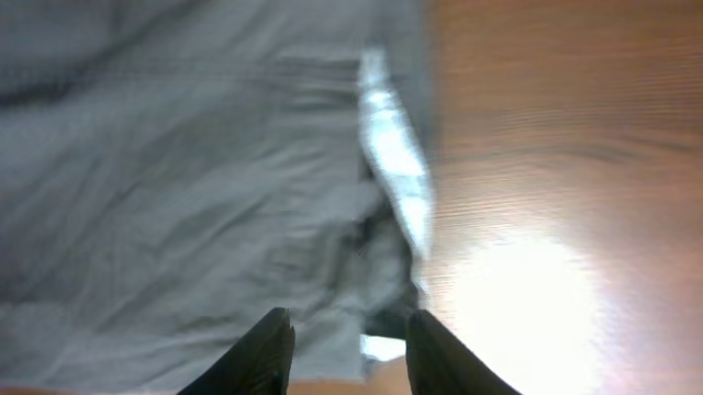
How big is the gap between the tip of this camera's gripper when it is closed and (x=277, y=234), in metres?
0.146

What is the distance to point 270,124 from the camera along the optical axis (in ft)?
0.755

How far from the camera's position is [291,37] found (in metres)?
0.218

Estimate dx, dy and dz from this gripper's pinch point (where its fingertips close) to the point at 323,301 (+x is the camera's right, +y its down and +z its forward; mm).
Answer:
(-16, 34, 137)

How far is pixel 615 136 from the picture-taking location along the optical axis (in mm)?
235

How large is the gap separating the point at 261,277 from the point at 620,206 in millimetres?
251

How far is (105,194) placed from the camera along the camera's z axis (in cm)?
22.9

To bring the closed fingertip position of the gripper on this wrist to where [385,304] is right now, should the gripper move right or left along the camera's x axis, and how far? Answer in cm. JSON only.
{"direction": "right", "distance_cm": 2.4}

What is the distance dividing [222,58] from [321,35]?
63mm

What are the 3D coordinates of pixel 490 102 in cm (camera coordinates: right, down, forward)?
(9.1, -6.0, 22.8)

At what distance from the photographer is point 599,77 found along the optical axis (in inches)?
8.87

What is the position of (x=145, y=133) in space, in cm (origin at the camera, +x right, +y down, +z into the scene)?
(-13.2, -4.1, 23.0)

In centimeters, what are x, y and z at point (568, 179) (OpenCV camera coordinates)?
(15.0, -1.1, 24.1)

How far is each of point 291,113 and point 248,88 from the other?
0.101 feet

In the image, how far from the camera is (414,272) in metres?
0.229

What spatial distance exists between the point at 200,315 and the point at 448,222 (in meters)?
0.182

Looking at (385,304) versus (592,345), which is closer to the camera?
(385,304)

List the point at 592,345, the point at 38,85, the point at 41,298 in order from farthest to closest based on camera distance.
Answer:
the point at 592,345 → the point at 41,298 → the point at 38,85

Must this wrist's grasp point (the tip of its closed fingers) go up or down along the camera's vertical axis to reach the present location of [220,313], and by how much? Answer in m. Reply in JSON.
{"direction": "down", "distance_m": 0.045}

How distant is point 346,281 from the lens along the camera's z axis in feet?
0.748

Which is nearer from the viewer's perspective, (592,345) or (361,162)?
(361,162)

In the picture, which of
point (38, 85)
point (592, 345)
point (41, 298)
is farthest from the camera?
point (592, 345)

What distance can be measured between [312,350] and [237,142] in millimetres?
152

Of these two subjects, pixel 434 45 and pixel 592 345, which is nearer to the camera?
pixel 434 45

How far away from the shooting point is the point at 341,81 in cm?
22.3

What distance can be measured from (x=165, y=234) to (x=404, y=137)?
0.550 ft

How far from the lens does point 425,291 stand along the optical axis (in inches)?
10.28
